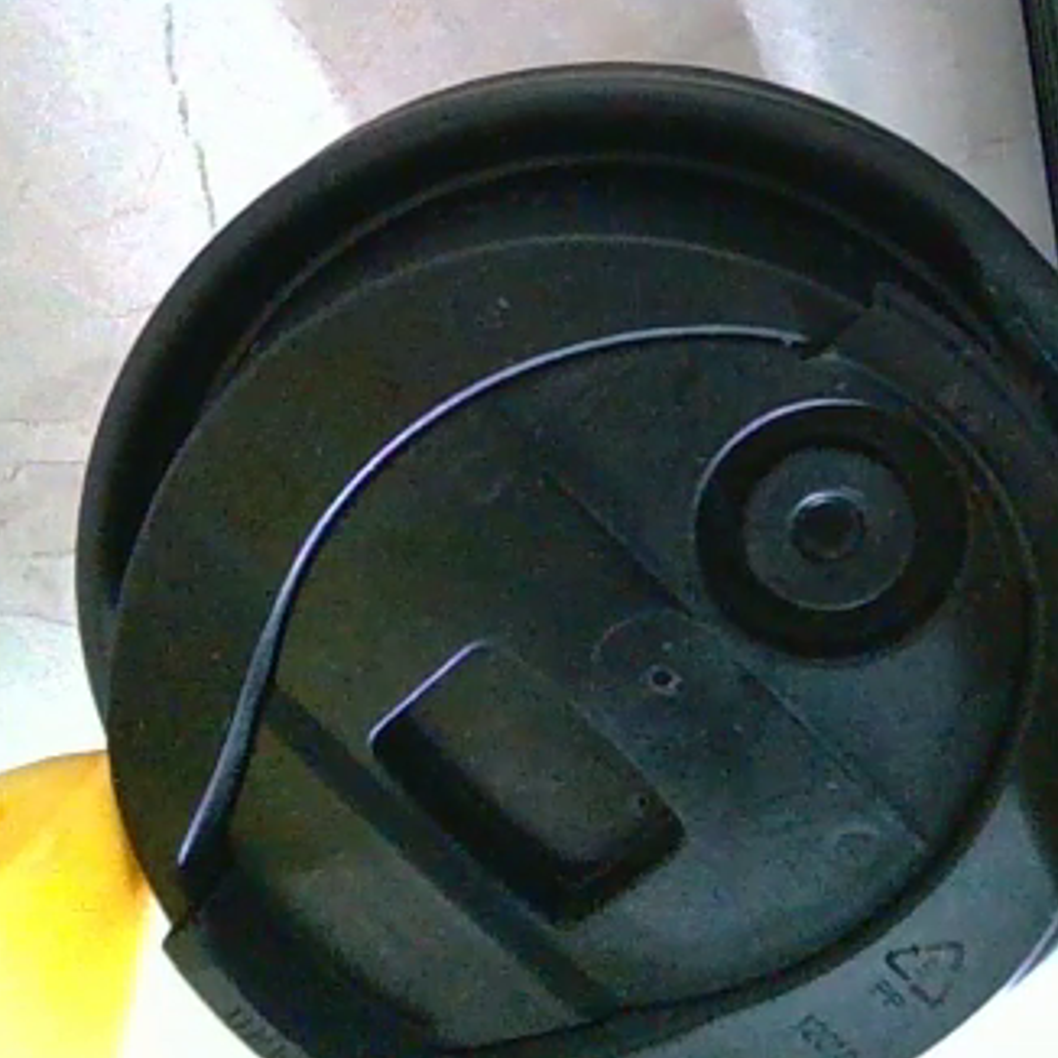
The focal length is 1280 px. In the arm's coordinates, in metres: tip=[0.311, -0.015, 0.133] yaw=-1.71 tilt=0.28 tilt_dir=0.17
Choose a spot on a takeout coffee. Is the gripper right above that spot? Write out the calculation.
Takeout coffee: pixel (637, 569)
Going straight down, the gripper lands at: (609, 826)
Error right in the picture: about 0.002 m
Error up in the picture: about 0.021 m
Picture right, in the arm's axes = (cos(yaw), sin(yaw)) = (cos(-1.71), sin(-1.71)) = (-0.139, -0.990)
Picture up, in the arm's axes = (-sin(yaw), cos(yaw)) = (0.990, -0.139)
Move = error right * picture right + error up * picture up = 0.002 * (-0.139, -0.990) + 0.021 * (0.990, -0.139) = (0.021, -0.005) m
New position = tip + move = (0.311, -0.015) + (0.021, -0.005) = (0.332, -0.020) m
Distance to move = sqrt(0.021^2 + (-0.005)^2) = 0.022 m
Lined up (within 0.02 m)? 0.022 >= 0.02, so no
